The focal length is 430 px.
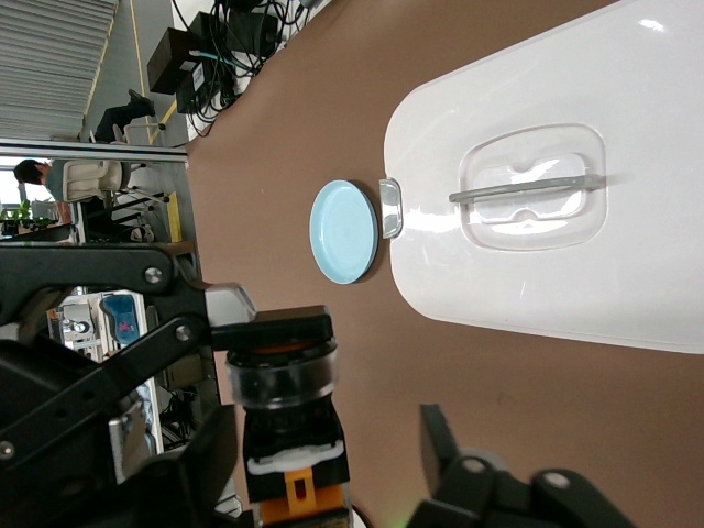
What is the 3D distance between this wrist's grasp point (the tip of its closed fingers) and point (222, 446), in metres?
0.040

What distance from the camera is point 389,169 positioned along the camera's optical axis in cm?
46.3

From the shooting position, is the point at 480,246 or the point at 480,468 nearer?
the point at 480,468

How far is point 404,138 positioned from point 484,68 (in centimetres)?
10.5

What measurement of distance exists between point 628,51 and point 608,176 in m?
0.083

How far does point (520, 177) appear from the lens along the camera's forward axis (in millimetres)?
353

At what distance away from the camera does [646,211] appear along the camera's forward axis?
11.23 inches

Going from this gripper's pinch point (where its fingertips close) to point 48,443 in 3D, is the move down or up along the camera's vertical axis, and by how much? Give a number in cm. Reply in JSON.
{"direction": "up", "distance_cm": 1.7}

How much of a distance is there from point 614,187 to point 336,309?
589 millimetres

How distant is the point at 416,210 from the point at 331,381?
1.168ft

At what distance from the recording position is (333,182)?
2.491 feet

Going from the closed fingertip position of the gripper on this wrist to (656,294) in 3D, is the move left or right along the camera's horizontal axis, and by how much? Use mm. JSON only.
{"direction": "right", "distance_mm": 215}

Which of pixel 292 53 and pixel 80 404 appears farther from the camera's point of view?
pixel 292 53

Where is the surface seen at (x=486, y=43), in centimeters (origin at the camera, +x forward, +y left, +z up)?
(52.5, -16.4, 27.7)

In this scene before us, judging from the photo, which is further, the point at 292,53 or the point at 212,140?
the point at 212,140

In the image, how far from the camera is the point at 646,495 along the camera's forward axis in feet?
1.435

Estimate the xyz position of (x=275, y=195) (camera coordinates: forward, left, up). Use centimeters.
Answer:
(96.2, 17.9, 15.9)

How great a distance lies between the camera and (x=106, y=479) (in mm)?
108

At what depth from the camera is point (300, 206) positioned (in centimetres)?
88.9

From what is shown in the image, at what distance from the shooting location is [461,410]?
0.615 m

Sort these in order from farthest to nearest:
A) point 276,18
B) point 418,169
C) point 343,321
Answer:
point 276,18, point 343,321, point 418,169

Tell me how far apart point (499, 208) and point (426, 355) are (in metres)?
0.345

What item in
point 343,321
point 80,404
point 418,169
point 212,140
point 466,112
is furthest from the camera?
point 212,140

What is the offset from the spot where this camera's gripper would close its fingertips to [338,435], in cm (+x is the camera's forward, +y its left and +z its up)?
(-6.2, -0.7, 1.9)

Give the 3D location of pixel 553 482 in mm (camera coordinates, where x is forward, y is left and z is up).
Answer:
(101, -48, -52)

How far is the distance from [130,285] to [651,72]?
0.330m

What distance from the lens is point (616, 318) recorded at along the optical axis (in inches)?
12.04
